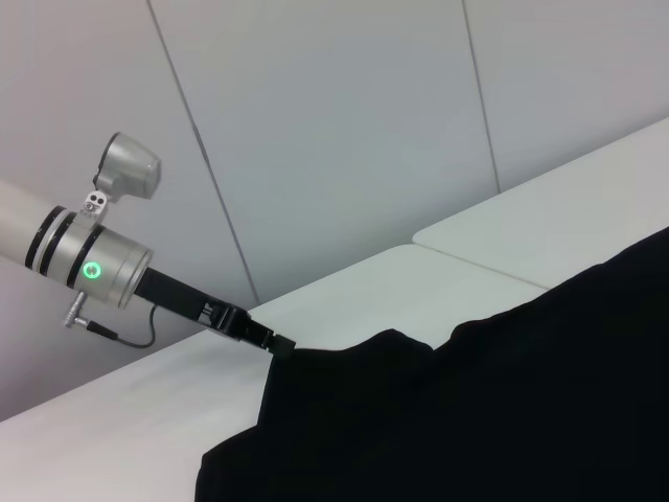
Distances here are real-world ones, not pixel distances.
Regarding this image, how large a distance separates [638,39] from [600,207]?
1.209 feet

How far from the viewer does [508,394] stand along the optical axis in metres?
0.472

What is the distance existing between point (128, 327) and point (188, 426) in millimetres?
257

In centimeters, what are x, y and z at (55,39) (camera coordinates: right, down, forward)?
(-30.2, -22.7, 67.9)

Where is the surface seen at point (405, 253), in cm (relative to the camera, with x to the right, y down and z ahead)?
(8.3, 0.1, 81.7)

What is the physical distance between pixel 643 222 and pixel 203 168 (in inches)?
20.01

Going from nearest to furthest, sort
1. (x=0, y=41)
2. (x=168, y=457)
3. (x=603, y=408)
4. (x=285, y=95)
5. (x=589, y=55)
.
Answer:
(x=603, y=408)
(x=168, y=457)
(x=0, y=41)
(x=285, y=95)
(x=589, y=55)

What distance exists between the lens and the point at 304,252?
33.63 inches

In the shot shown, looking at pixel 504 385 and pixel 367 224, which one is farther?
pixel 367 224

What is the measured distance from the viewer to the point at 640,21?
0.968m

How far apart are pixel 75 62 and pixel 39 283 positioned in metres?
0.254

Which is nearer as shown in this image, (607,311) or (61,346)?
(607,311)

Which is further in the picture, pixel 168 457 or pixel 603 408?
pixel 168 457

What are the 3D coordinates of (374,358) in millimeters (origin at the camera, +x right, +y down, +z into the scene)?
(31, 96, 580)

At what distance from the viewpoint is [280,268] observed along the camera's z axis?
0.847 m

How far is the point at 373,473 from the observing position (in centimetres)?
43.4

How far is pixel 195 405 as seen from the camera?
1.988 feet

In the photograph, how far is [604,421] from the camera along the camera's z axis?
41.6 cm

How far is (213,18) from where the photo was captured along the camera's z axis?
0.731 m

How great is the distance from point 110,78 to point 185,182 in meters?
0.141

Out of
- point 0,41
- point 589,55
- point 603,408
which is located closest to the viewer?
point 603,408

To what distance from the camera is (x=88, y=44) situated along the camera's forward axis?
0.692 meters

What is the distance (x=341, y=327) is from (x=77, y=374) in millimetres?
344
